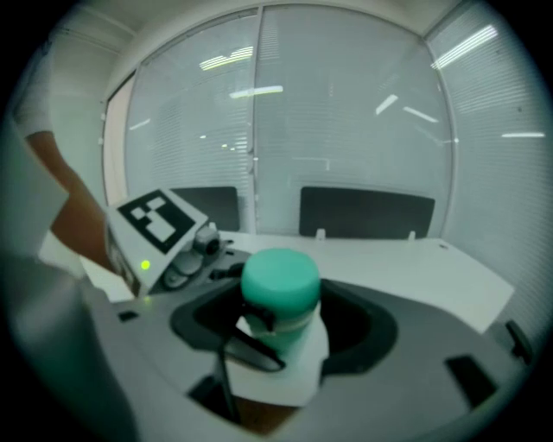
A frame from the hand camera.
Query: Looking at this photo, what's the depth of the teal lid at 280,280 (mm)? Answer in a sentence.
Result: The teal lid at 280,280 sits 77 millimeters from the camera.
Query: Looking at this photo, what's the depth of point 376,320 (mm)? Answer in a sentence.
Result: Point 376,320 sits 38 millimeters from the camera.
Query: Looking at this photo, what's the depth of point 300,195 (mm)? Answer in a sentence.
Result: Point 300,195 sits 574 millimeters from the camera.
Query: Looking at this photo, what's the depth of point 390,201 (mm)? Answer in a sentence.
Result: Point 390,201 sits 515 millimeters from the camera.
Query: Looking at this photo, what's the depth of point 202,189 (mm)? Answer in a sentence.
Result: Point 202,189 sits 631 millimeters from the camera.
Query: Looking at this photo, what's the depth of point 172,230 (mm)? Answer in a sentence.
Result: Point 172,230 sits 87 millimeters from the camera.
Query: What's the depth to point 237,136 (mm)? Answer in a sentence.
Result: The camera depth at point 237,136 is 566 millimeters.
